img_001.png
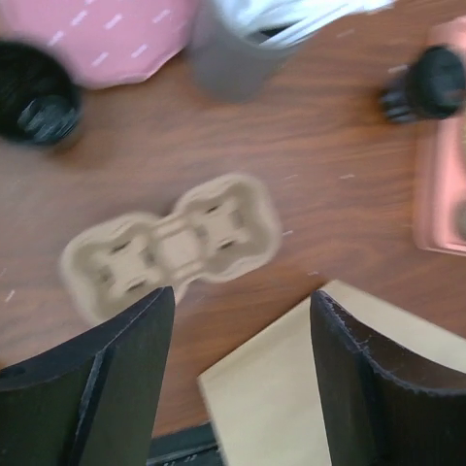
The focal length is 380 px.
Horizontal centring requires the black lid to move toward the left.
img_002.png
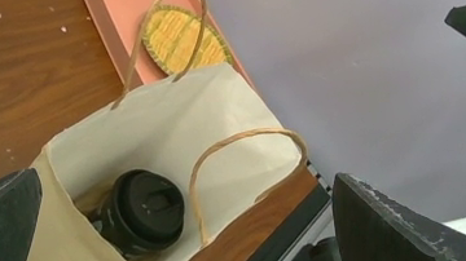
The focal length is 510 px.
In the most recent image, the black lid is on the left.
